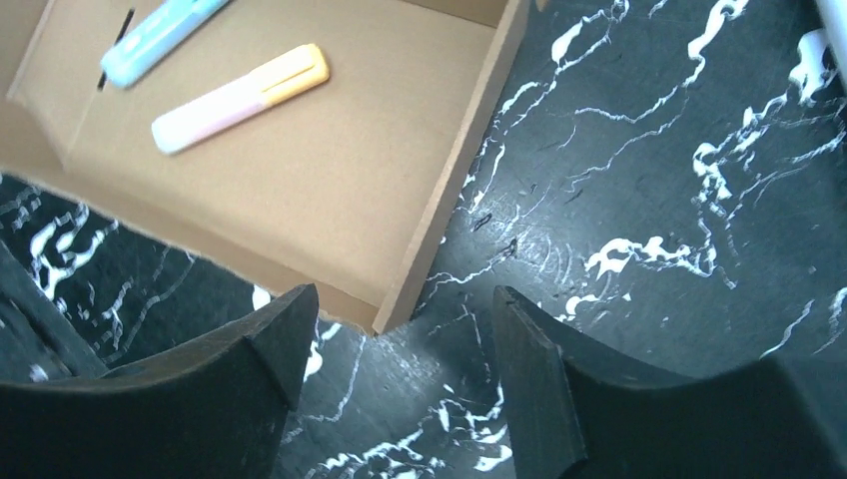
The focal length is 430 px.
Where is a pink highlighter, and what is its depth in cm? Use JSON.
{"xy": [295, 72], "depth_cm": 25.6}
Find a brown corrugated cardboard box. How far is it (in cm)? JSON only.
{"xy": [310, 199], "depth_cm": 26.2}
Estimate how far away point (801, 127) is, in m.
0.225
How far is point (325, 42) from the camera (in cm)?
27.0
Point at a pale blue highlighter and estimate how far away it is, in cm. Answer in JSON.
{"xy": [163, 37], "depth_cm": 27.5}
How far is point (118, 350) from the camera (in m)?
0.277
